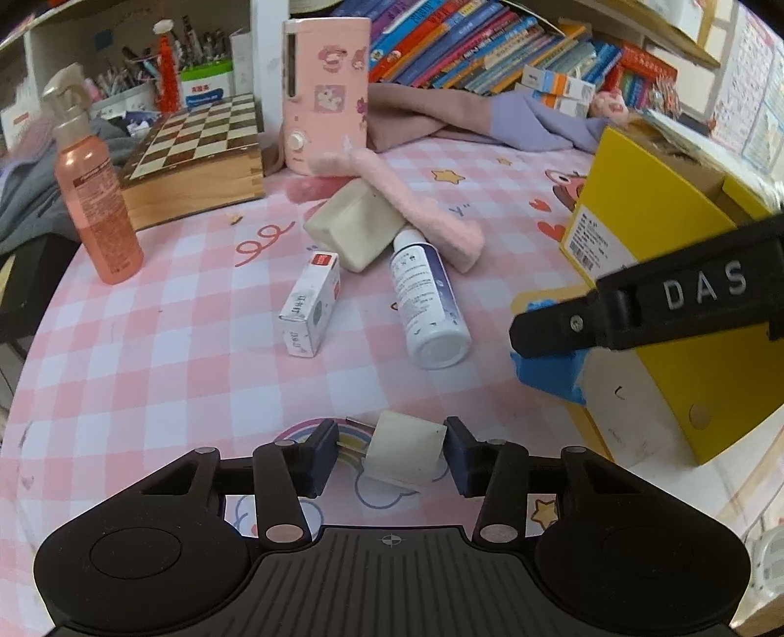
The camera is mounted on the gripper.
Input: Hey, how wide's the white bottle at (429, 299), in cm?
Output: 3.2 centimeters.
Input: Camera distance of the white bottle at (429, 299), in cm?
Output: 18.9 centimeters.
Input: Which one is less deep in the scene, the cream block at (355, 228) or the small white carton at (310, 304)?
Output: The small white carton.
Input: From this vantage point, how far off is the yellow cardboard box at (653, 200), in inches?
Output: 7.2 inches.
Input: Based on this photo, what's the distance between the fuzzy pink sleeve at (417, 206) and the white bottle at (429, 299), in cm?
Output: 6.4 centimeters.
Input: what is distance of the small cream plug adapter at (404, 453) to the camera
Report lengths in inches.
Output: 5.2 inches.
